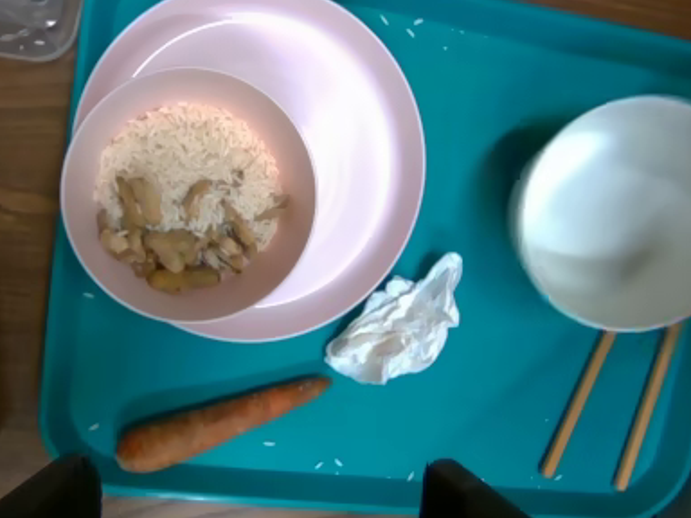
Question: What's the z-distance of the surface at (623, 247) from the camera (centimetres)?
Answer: 36.5

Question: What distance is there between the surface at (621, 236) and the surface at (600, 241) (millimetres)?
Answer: 12

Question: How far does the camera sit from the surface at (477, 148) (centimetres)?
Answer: 35.9

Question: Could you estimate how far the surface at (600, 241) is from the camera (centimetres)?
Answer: 36.6

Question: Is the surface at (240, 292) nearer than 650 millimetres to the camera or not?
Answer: Yes.

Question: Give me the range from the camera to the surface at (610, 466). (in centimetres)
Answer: 41.5

